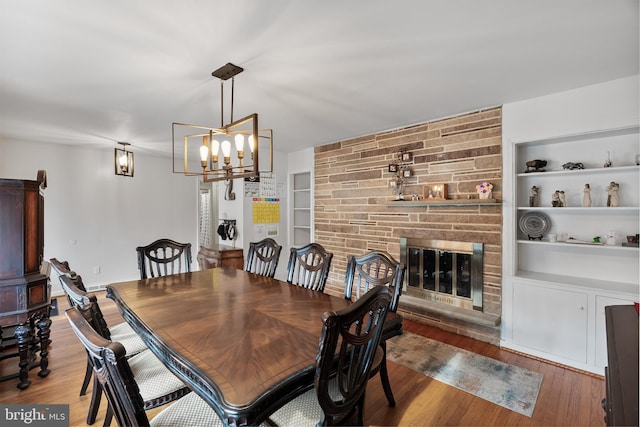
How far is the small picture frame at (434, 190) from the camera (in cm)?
345.8
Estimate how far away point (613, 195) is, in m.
2.537
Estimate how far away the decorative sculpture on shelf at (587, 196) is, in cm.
264.6
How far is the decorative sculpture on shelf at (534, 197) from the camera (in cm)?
299.0
